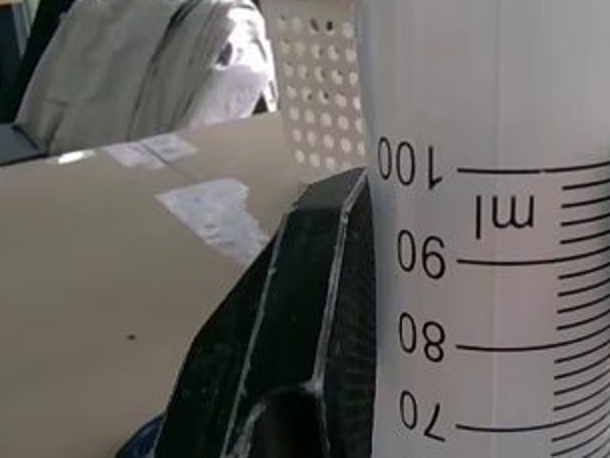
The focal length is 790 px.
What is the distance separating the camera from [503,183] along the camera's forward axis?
83mm

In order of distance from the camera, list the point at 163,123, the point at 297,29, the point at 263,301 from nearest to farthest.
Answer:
the point at 263,301 < the point at 297,29 < the point at 163,123

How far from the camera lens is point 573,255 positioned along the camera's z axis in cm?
8.6

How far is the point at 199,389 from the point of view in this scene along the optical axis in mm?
67

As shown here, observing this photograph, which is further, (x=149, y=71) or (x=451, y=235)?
(x=149, y=71)

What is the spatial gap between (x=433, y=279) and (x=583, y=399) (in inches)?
0.95

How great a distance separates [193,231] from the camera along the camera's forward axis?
498 mm

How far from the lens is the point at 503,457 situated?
0.311 feet

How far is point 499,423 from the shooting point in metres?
0.093

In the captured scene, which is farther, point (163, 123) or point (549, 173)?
point (163, 123)

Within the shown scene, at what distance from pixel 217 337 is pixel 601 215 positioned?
1.73 inches

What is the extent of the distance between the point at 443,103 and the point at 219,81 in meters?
0.784

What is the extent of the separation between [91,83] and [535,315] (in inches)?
35.87

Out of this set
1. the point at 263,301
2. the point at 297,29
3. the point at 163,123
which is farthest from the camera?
the point at 163,123

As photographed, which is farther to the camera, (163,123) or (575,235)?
(163,123)

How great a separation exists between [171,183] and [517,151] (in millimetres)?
510

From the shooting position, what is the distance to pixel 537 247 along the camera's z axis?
0.085 meters

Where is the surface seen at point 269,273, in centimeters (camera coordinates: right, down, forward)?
(-0.3, 0.4, 7.7)

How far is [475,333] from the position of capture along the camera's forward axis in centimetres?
9.0

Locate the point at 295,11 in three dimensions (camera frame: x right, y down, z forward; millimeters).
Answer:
(-6, -119, 428)

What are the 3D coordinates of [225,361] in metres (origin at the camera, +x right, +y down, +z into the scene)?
(-0.006, 0.011, 0.068)

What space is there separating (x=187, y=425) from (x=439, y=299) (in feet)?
0.117

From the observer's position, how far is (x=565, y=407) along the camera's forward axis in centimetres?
9.3
